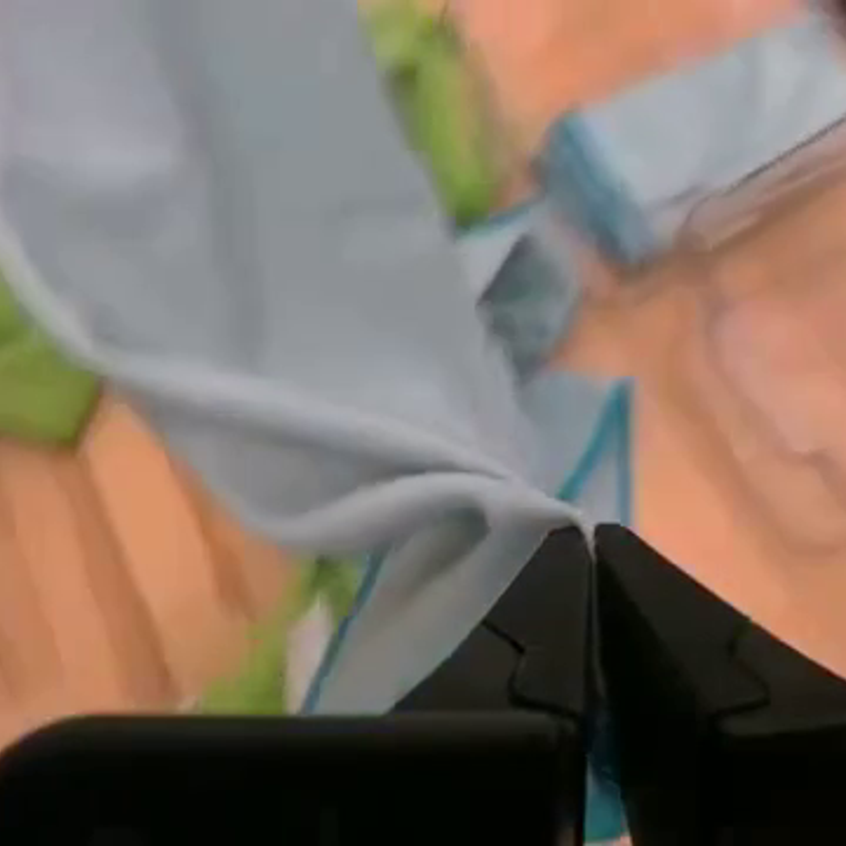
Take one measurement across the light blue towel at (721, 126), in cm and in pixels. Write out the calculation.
Actual size: about 19.0 cm
Opposite edges: (564, 212), (843, 61)
Size in the image = sqrt((843 - 564)^2 + (212 - 61)^2) = 317 px
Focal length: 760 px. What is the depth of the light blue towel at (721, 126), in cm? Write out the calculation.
Depth = focal length * actual size / size in the image = 760 * 19.0 / 317 = 45.6 cm
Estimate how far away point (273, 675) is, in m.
0.36
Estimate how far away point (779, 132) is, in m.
0.43
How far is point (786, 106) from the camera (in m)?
0.44
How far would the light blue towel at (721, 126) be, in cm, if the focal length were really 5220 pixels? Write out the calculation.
Depth = focal length * actual size / size in the image = 5220 * 19.0 / 317 = 312.9 cm
